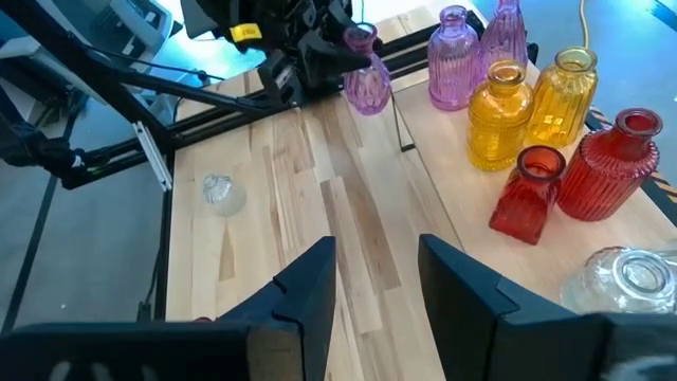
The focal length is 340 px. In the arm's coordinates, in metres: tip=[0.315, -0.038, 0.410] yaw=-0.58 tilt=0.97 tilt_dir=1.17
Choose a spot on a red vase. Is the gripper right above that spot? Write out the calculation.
Red vase: pixel (615, 160)
Spot straight below the gripper: (435, 377)
Gap right in the picture ≈ 0.178 m
Gap up in the picture ≈ 0.137 m
Picture right, in the arm's axes = (cos(yaw), sin(yaw)) = (cos(-0.58), sin(-0.58)) = (0.836, -0.548)
Picture up, in the arm's axes = (-sin(yaw), cos(yaw)) = (0.548, 0.836)
Move = gap right * picture right + gap up * picture up = 0.178 * (0.836, -0.548) + 0.137 * (0.548, 0.836) = (0.224, 0.017) m
Target = tip + move = (0.315, -0.038) + (0.224, 0.017) = (0.539, -0.021) m
Length of the move = sqrt(0.224^2 + 0.017^2) = 0.225 m
Lined up (within 0.02 m)? 0.225 >= 0.02, so no
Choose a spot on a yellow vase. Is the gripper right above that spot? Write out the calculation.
Yellow vase: pixel (501, 101)
Spot straight below the gripper: (435, 377)
Gap right in the picture ≈ 0.105 m
Gap up in the picture ≈ 0.219 m
Picture right, in the arm's axes = (cos(yaw), sin(yaw)) = (cos(-0.58), sin(-0.58)) = (0.836, -0.548)
Picture up, in the arm's axes = (-sin(yaw), cos(yaw)) = (0.548, 0.836)
Move = gap right * picture right + gap up * picture up = 0.105 * (0.836, -0.548) + 0.219 * (0.548, 0.836) = (0.208, 0.126) m
Target = tip + move = (0.315, -0.038) + (0.208, 0.126) = (0.523, 0.088) m
Length of the move = sqrt(0.208^2 + 0.126^2) = 0.243 m
Lined up (within 0.02 m)? 0.243 >= 0.02, so no
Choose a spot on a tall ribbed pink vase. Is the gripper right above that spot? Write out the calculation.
Tall ribbed pink vase: pixel (455, 42)
Spot straight below the gripper: (435, 377)
Gap right in the picture ≈ 0.079 m
Gap up in the picture ≈ 0.323 m
Picture right, in the arm's axes = (cos(yaw), sin(yaw)) = (cos(-0.58), sin(-0.58)) = (0.836, -0.548)
Picture up, in the arm's axes = (-sin(yaw), cos(yaw)) = (0.548, 0.836)
Move = gap right * picture right + gap up * picture up = 0.079 * (0.836, -0.548) + 0.323 * (0.548, 0.836) = (0.243, 0.227) m
Target = tip + move = (0.315, -0.038) + (0.243, 0.227) = (0.558, 0.189) m
Length of the move = sqrt(0.243^2 + 0.227^2) = 0.333 m
Lined up (within 0.02 m)? 0.333 >= 0.02, so no
